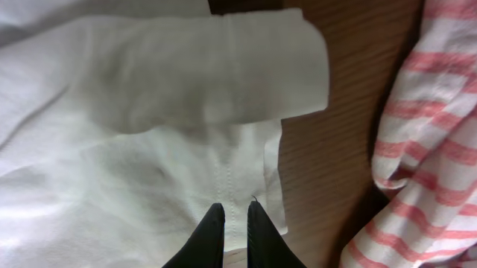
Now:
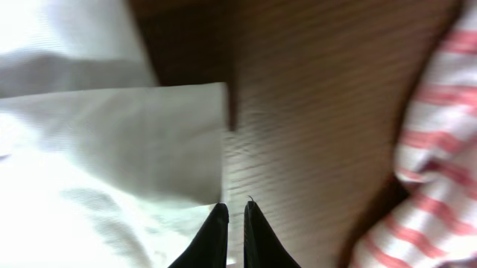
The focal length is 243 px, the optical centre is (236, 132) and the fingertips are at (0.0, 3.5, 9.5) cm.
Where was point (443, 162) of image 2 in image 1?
[414, 170]
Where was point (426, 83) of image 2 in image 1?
[393, 98]
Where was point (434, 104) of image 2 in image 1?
[401, 117]
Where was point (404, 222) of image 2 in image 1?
[382, 227]
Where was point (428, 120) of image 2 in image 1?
[398, 132]
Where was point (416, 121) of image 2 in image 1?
[387, 133]
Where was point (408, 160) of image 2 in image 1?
[383, 169]
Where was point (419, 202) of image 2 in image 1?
[396, 207]
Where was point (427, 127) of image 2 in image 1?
[397, 138]
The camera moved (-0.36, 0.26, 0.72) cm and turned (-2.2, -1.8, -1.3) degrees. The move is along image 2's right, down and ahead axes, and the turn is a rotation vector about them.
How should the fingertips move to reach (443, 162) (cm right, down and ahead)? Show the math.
In image 1: (414, 170)
Lens distortion: small
With the camera's turn undone = (414, 170) rotated by (2.2, 1.8, 1.3) degrees = (424, 165)
Parallax in x = 424 - 443 = -19 px
Pixels from centre = 424 - 236 = 188 px
Depth = (focal length * move right - pixels from centre * move ahead) / parallax = (243 * (-0.36) - 188 * 0.72) / (-19) = (-87.48 - 135.36) / (-19) = -222.84 / (-19) = 11.7 cm
Right of the camera = (x - centre x) * depth / focal length = (443 - 236) * 11.7 / 243 = 10.0 cm
Down from the camera = (y - centre y) * depth / focal length = (162 - 132) * 11.7 / 243 = 1.4 cm
From the fingertips = (right, down, depth) - fingertips = (10.0, 1.4, 11.7) - (0.0, 3.5, 9.5) = (10.0, -2.1, 2.2) cm
Is that point where the fingertips would close? no
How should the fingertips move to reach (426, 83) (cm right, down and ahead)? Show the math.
In image 1: (393, 98)
Lens distortion: small
With the camera's turn undone = (393, 98) rotated by (2.2, 1.8, 1.3) degrees = (406, 91)
Parallax in x = 406 - 426 = -20 px
Pixels from centre = 406 - 236 = 170 px
Depth = (focal length * move right - pixels from centre * move ahead) / parallax = (243 * (-0.36) - 170 * 0.72) / (-20) = (-87.48 - 122.4) / (-20) = -209.88 / (-20) = 10.5 cm
Right of the camera ≈ 8.4 cm
Down from the camera ≈ -2.2 cm
From the fingertips = (right, down, depth) - fingertips = (8.4, -2.2, 10.5) - (0.0, 3.5, 9.5) = (8.4, -5.7, 1.0) cm
Is that point where the fingertips would close? no
